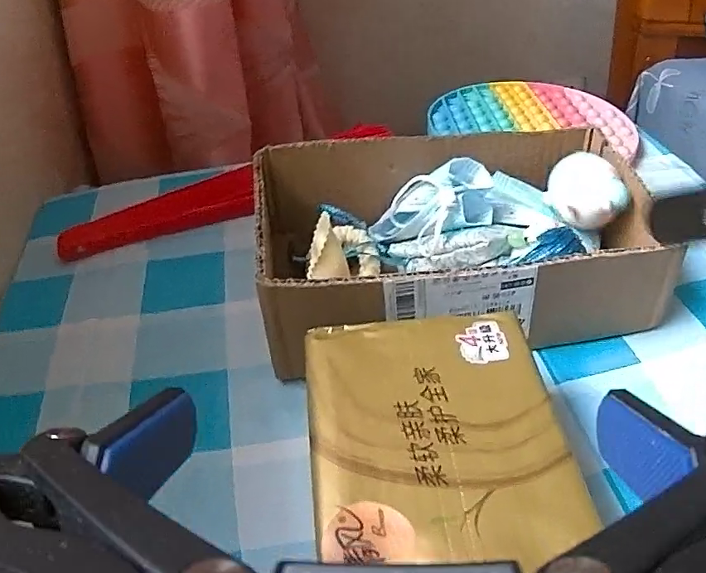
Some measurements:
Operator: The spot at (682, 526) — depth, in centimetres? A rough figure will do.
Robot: The camera is 7 cm from the spot at (682, 526).
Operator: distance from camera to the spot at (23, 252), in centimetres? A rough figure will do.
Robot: That's 43 cm.
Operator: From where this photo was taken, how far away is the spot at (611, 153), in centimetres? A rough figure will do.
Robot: About 36 cm from the camera.
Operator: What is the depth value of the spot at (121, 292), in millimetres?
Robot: It's about 387 mm away.
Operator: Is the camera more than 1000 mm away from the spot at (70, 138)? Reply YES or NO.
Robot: NO.
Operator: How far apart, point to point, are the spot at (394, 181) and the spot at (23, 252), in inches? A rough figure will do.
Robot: Straight line: 11 in.
